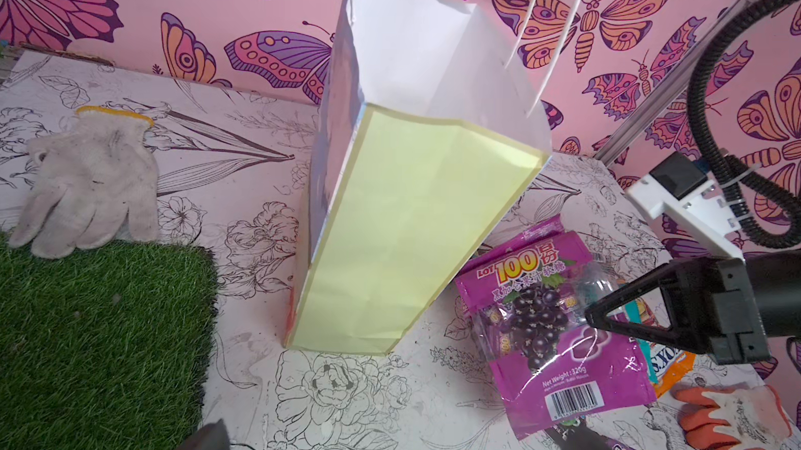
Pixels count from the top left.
**Does the left half of the photo contain less or more of the purple grape pouch than the right half?**
Less.

**Which side edge, left or right, could the purple grape pouch reach only after the longer sideways trip?**
Left.

